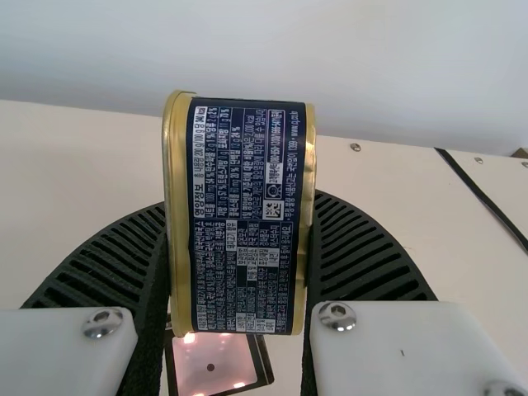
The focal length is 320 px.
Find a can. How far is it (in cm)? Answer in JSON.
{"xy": [239, 156], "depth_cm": 9.8}
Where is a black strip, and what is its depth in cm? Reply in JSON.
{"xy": [444, 154], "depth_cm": 48.1}
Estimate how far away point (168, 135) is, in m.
0.097
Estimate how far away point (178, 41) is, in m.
0.310
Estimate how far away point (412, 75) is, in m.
0.419
